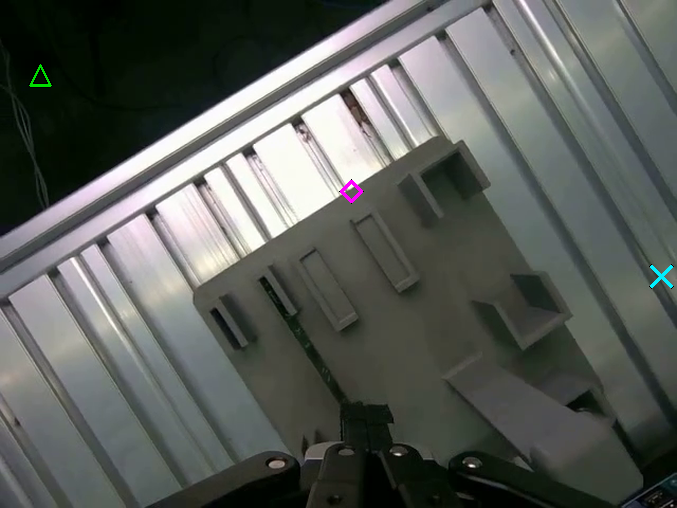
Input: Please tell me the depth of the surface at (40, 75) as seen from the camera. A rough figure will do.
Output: roughly 1112 mm
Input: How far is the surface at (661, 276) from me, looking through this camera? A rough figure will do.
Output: roughly 295 mm
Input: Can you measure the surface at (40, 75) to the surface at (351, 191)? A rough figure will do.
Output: roughly 1237 mm
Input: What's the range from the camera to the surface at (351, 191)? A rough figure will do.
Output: roughly 286 mm
